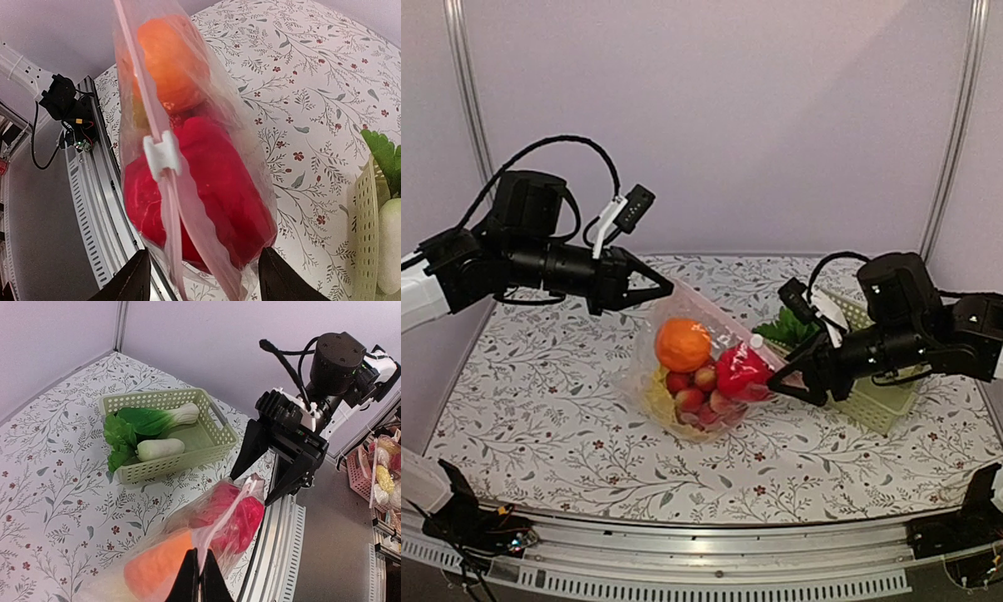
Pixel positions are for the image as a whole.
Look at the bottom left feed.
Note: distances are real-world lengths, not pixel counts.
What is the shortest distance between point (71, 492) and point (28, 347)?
408mm

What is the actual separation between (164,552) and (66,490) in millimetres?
342

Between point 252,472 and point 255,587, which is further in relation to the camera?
point 252,472

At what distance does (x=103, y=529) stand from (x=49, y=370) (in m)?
0.511

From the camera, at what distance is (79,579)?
287mm

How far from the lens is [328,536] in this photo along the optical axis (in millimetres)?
505

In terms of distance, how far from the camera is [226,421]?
533 millimetres

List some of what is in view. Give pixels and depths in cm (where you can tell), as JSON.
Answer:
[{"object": "white radish", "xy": [160, 449], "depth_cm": 44.5}, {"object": "zipper strip", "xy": [220, 522]}, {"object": "leafy green vegetable", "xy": [140, 421], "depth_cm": 46.2}]

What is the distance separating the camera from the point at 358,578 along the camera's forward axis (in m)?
0.433

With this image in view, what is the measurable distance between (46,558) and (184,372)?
28.88 inches

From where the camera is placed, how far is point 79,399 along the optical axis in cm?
54.0

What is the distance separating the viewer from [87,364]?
2.127 ft

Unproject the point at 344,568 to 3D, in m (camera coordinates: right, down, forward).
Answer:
(0.418, 0.345, 0.446)

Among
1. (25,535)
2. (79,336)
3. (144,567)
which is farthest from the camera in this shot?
(79,336)

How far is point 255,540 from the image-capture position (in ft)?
1.454

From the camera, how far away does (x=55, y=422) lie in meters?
0.468

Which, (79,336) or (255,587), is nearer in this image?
(255,587)

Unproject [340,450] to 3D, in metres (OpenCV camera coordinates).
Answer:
(0.569, 0.006, 0.728)
